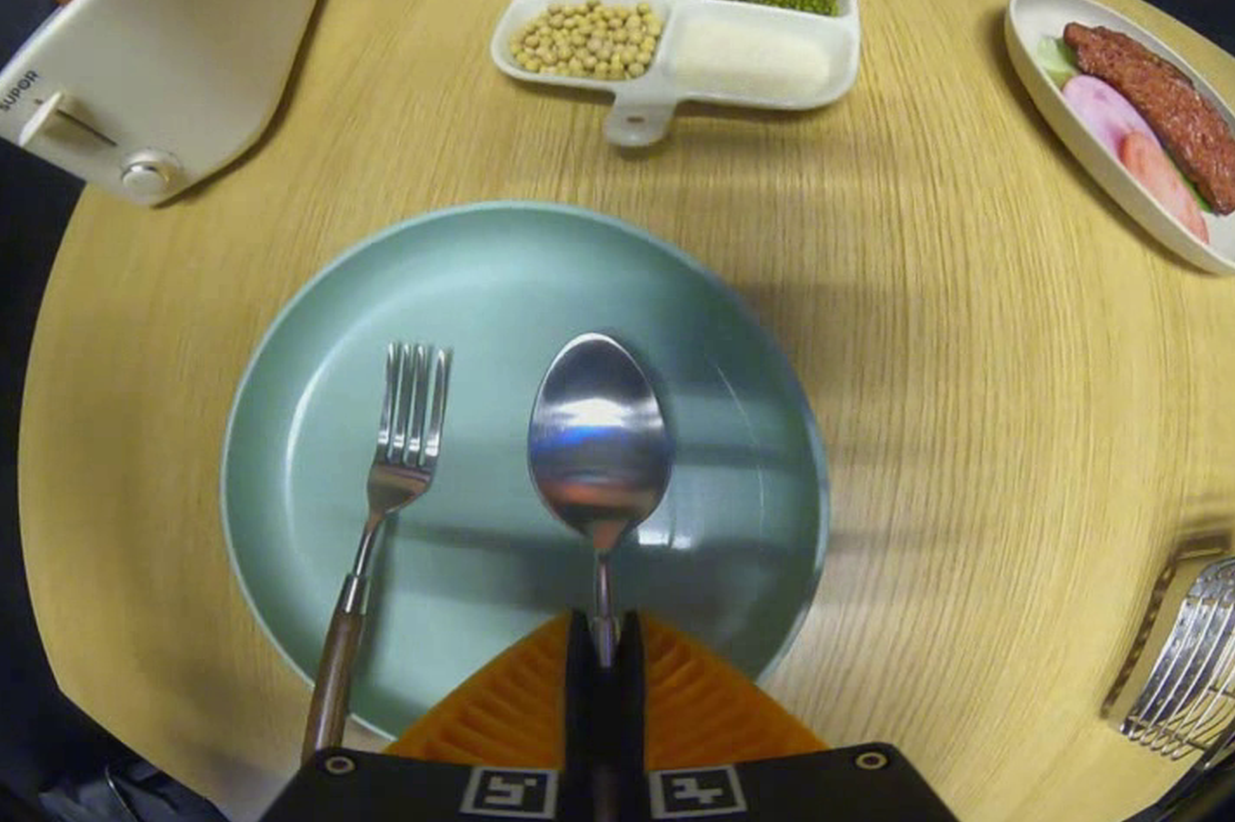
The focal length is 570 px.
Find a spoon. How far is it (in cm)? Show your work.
Pixel: (597, 448)
Edge pixels: (555, 516), (671, 474)
Apparent size = sqrt((671 - 555)^2 + (516 - 474)^2) = 123 px
Real size: about 3.8 cm
Depth = focal length * real size / apparent size = 570 * 3.8 / 123 = 17.6 cm
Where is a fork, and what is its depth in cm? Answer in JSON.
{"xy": [411, 417], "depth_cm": 19.2}
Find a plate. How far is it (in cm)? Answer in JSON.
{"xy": [490, 278], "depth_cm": 19.2}
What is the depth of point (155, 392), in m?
0.230
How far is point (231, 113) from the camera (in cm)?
20.9
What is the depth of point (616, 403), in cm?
17.1
